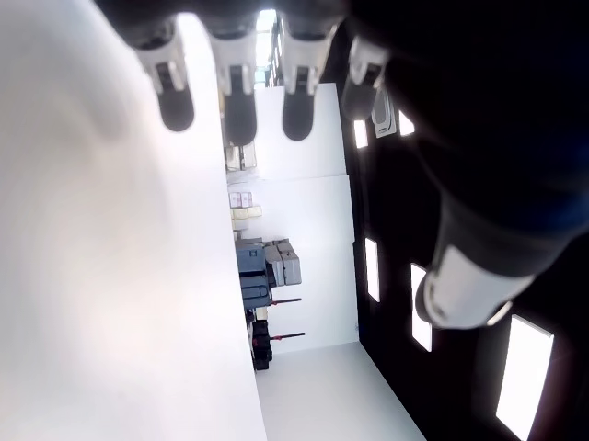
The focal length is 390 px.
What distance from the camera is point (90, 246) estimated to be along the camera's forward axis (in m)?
0.086

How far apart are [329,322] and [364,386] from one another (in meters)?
1.131

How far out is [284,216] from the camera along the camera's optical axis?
472.9cm

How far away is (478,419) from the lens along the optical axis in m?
2.861

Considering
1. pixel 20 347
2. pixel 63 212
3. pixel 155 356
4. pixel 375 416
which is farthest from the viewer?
pixel 375 416

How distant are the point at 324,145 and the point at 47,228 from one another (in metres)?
4.574

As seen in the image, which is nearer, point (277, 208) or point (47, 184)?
point (47, 184)

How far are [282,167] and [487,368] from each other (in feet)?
10.541

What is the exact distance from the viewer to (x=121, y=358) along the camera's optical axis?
0.096 meters

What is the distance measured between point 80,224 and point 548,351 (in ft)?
9.396

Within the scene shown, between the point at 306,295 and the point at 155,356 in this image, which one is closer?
the point at 155,356

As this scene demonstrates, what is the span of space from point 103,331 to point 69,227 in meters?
0.030

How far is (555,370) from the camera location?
2119 millimetres

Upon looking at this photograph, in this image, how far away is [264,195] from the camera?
15.339 feet

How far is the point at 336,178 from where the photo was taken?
15.119ft

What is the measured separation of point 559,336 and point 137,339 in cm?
283.8

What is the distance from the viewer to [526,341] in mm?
2309

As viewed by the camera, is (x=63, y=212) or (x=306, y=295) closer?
(x=63, y=212)

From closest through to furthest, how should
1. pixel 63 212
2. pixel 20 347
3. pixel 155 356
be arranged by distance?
pixel 20 347 < pixel 63 212 < pixel 155 356

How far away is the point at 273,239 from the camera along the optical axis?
188.45 inches

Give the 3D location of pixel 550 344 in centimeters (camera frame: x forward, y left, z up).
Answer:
(206.6, -179.9, -81.6)

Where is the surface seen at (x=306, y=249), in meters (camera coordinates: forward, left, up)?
(4.805, -0.170, -0.274)

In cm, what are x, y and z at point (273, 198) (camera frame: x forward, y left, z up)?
(468.1, 23.7, 34.8)
